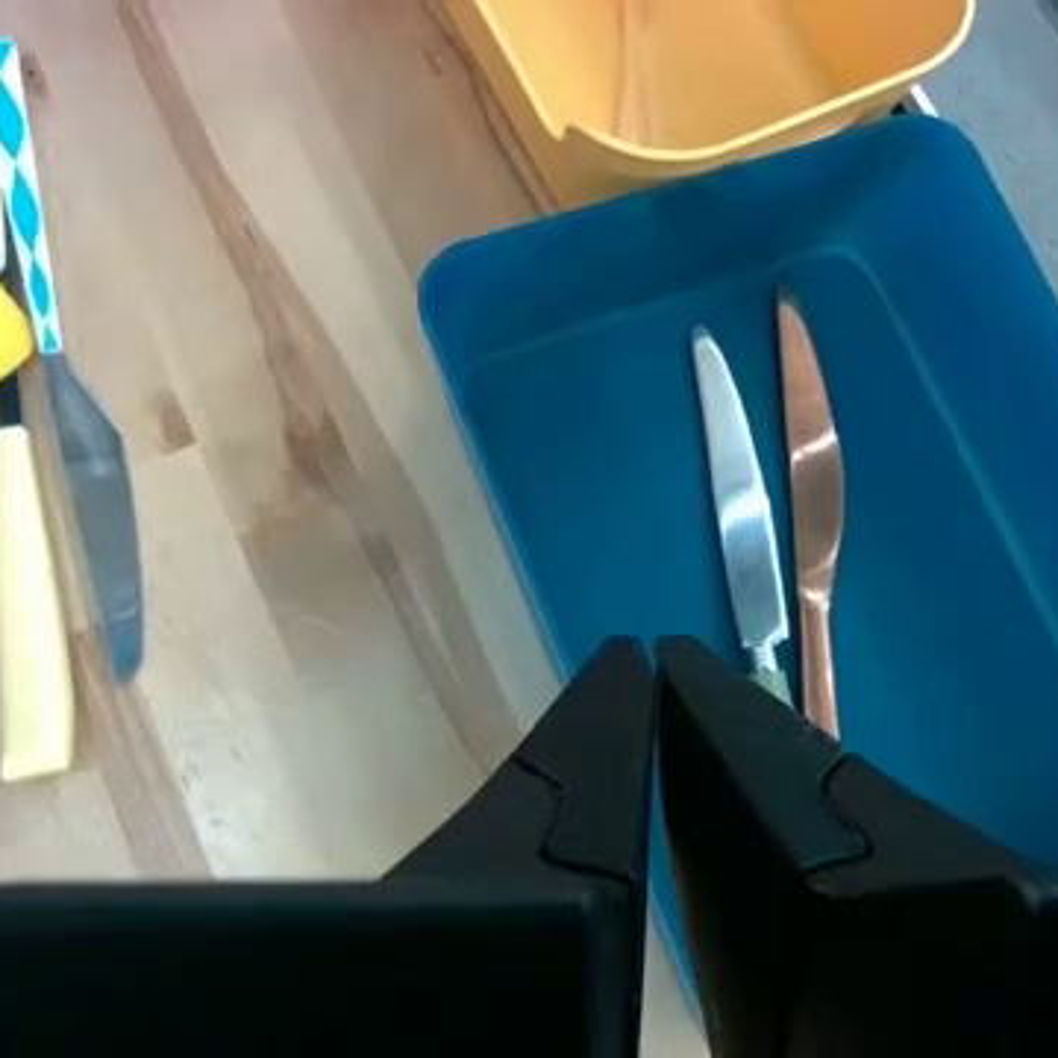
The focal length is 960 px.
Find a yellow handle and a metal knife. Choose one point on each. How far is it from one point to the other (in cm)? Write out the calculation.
Yellow handle: at (30, 618), depth ≈ 28.4 cm
Metal knife: at (83, 424), depth ≈ 30.8 cm
Offset in the image plane ≈ 6.1 cm
Depth offset = 30.8 - 28.4 = 2.4 cm
Total distance = √(offset in the image plane² + depth offset²) = √(6.1² + 2.4²) = 6.6 cm
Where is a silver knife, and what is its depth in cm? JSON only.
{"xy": [742, 501], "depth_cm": 32.5}
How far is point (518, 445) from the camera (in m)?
0.324
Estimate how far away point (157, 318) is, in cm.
32.1
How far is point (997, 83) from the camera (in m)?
1.480
